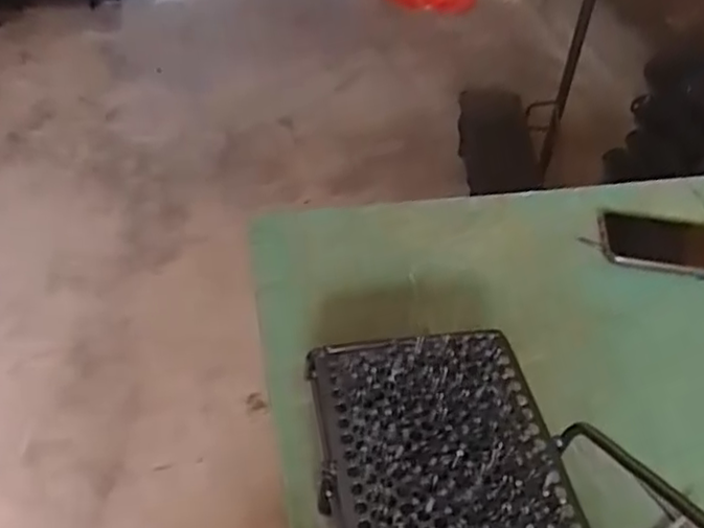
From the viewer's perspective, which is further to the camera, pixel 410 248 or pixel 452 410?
pixel 410 248

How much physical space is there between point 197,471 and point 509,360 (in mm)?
809

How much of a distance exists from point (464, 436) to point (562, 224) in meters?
0.334

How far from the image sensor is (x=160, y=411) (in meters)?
1.282

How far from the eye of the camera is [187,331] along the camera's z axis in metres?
1.345

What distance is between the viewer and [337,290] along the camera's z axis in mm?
664

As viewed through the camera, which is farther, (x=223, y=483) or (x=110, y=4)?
(x=110, y=4)

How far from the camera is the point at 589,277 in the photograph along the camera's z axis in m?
0.669

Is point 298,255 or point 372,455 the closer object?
point 372,455

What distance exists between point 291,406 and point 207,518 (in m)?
0.633

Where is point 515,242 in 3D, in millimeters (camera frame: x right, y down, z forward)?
(159, -21, 691)

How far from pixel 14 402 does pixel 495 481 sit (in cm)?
111.8

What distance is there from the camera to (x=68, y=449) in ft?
4.069

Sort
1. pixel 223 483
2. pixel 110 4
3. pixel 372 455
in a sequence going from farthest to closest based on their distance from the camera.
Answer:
pixel 110 4 → pixel 223 483 → pixel 372 455

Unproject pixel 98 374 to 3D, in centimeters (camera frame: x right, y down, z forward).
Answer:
(-44.8, 19.7, 128.6)

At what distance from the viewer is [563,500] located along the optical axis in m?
0.425

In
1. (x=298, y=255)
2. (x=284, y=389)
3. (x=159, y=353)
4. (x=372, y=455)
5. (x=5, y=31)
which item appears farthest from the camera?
(x=5, y=31)

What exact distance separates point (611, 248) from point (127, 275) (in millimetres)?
1101

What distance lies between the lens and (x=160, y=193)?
159.1cm

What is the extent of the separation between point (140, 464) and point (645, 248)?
0.887 metres

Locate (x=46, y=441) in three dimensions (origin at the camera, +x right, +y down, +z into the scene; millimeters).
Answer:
(-523, 305, 1248)

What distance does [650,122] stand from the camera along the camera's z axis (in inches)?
63.73

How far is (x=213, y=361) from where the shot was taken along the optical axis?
132.3 centimetres
